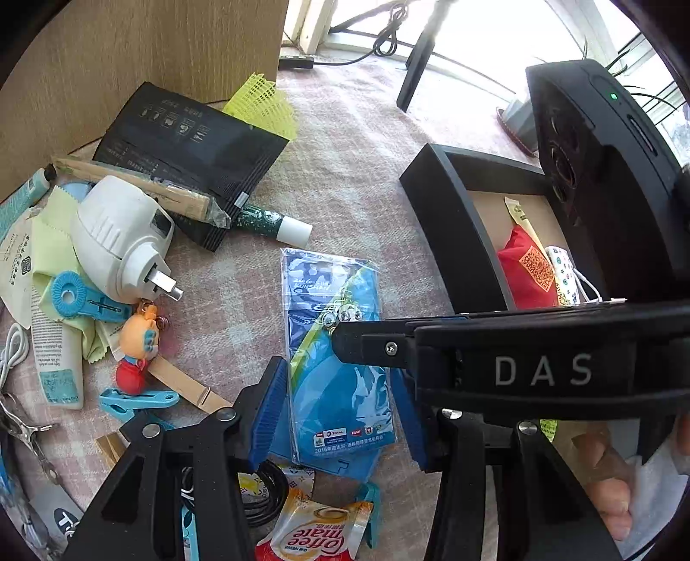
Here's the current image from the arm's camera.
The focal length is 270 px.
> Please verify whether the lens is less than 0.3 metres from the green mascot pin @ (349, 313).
yes
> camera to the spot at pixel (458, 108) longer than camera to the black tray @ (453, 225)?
yes
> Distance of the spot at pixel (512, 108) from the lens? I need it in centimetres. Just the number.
30.6
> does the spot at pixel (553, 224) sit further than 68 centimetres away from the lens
no
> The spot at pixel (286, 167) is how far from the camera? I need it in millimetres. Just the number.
176
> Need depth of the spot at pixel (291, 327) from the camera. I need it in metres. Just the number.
0.123
